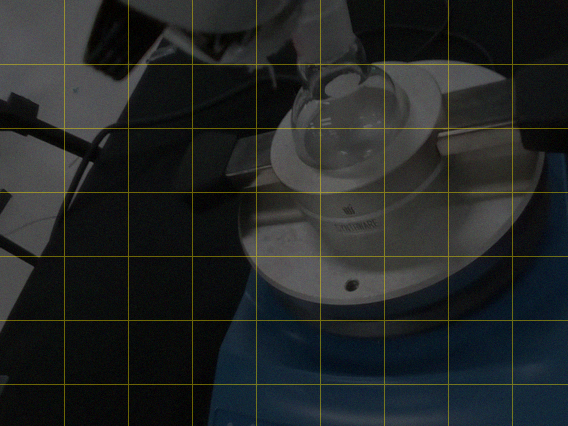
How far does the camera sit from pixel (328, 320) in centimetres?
24.1
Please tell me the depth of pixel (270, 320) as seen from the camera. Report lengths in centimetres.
26.9
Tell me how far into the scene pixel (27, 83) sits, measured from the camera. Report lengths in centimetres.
242.8
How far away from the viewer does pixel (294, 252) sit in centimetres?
24.8
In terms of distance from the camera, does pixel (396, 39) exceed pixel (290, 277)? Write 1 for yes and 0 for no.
1
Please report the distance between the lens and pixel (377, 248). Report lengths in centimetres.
22.7
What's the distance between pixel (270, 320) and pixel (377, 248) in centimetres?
7.3
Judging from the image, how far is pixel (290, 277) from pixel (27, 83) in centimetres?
254.5
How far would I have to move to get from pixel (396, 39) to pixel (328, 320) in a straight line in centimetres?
31.4
